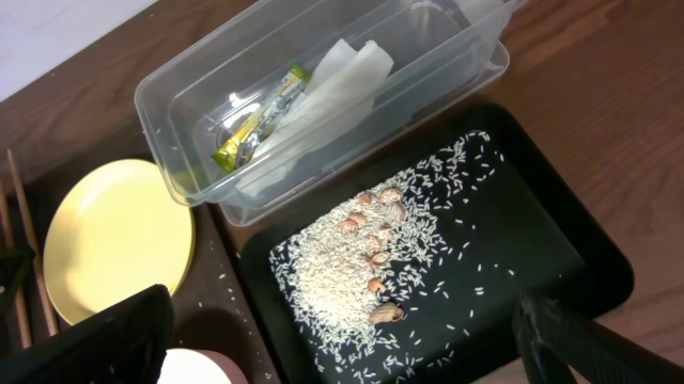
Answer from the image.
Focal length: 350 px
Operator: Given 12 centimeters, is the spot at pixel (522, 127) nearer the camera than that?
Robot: no
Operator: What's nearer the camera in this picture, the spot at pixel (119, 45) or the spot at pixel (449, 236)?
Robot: the spot at pixel (449, 236)
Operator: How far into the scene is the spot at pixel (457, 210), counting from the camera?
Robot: 31.7 centimeters
